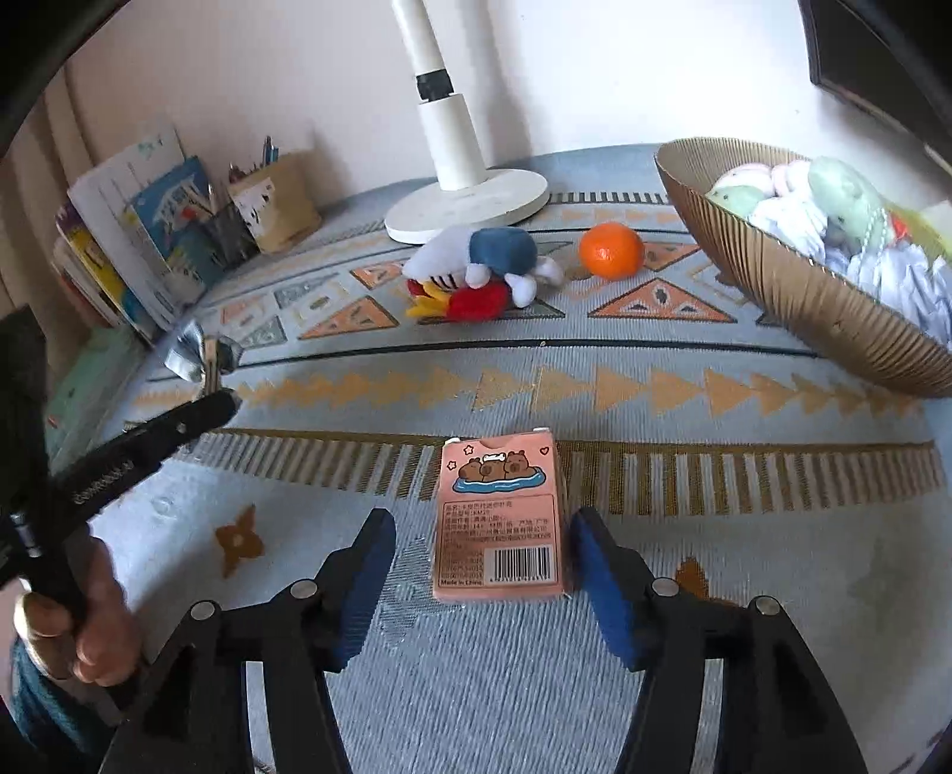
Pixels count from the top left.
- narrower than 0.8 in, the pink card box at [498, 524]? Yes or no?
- no
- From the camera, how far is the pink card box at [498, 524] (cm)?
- 11.0 cm
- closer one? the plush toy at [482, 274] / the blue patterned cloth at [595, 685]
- the blue patterned cloth
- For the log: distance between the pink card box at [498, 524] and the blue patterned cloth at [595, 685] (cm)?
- 6.3 cm
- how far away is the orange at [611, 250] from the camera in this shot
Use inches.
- 7.1 in
